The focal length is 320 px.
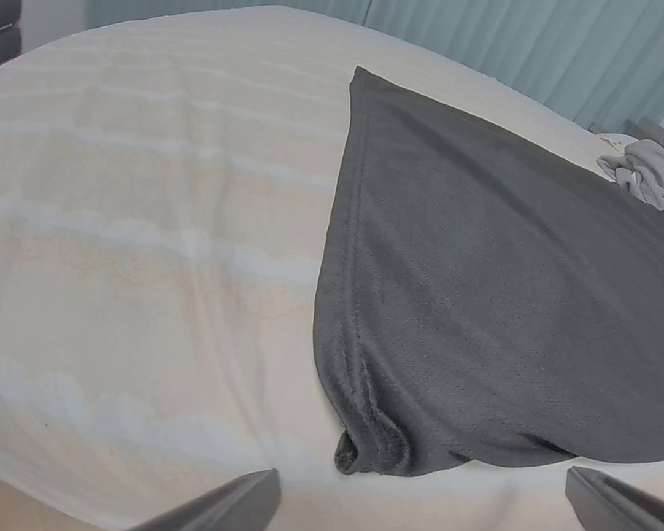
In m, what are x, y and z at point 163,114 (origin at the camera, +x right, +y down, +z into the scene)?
(-0.129, -0.113, 0.228)

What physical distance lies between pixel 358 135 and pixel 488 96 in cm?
57.2

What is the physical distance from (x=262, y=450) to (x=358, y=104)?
12.67 inches

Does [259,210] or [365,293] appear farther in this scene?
[259,210]

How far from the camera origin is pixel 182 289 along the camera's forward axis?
0.13m

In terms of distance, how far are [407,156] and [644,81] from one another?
6.700ft

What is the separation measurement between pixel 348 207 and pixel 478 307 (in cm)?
9.0

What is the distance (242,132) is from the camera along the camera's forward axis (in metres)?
0.23

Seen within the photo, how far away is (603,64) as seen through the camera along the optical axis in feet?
3.73

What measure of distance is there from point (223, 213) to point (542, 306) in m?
0.17

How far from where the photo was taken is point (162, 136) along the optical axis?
20.5 cm

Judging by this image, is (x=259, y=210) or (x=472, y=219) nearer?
(x=259, y=210)

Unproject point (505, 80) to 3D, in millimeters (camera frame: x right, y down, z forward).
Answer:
(799, -975, 1356)

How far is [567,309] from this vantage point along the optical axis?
0.495ft

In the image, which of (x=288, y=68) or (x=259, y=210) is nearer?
(x=259, y=210)

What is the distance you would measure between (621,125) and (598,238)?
196.6 centimetres

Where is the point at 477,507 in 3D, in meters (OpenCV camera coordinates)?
(0.054, 0.097, 0.096)

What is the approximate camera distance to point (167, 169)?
0.18 m

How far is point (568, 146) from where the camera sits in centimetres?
56.8

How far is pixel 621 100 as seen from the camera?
4.032 feet

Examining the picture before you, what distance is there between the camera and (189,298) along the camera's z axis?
12.4 centimetres

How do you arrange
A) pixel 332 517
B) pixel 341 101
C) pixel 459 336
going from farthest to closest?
pixel 341 101 → pixel 459 336 → pixel 332 517

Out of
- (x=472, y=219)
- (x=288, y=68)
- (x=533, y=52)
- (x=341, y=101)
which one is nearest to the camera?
(x=472, y=219)
